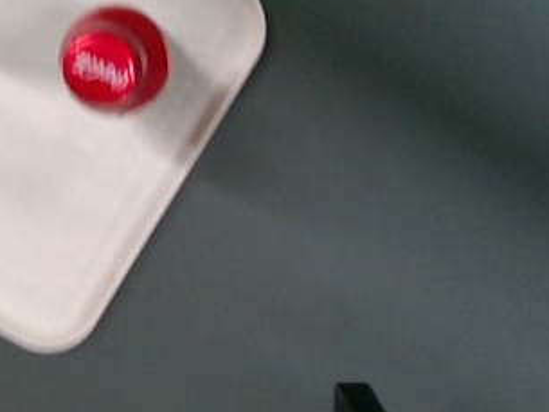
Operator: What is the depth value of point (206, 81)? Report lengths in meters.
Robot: ~0.427 meters
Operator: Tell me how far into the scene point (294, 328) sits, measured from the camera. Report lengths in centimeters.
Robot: ~47.9 centimeters
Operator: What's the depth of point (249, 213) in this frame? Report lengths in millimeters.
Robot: ~454 millimeters
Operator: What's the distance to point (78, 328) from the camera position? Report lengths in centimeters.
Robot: ~45.1 centimeters
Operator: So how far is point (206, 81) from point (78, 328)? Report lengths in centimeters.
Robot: ~18.2 centimeters
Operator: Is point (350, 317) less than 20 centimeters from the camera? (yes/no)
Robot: no
